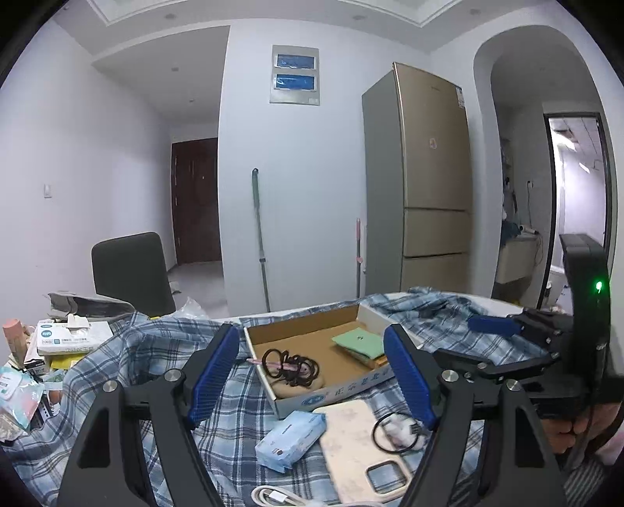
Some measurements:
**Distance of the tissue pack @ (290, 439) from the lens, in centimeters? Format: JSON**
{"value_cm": 19}

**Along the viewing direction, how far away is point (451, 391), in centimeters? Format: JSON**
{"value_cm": 6}

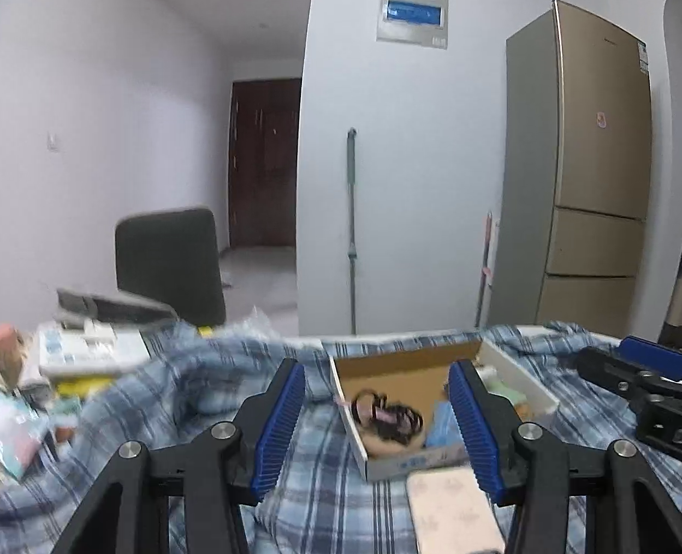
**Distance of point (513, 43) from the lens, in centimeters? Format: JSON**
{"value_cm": 111}

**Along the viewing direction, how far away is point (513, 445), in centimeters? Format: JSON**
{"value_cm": 7}

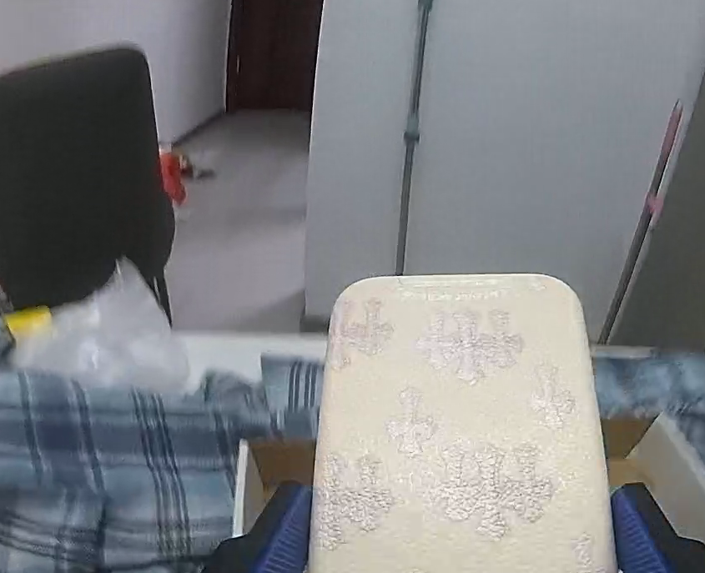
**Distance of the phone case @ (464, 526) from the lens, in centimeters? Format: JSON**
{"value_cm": 10}

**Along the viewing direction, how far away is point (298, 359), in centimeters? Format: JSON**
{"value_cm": 34}

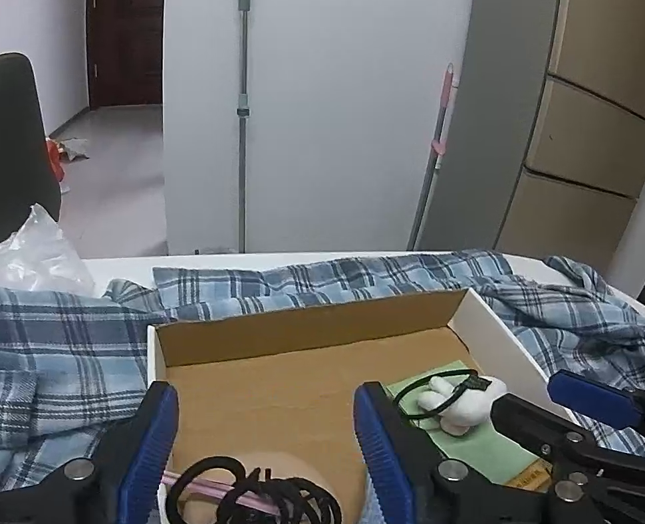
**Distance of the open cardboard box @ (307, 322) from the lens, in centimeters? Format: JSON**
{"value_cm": 27}

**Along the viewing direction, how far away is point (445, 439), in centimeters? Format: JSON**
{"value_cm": 21}

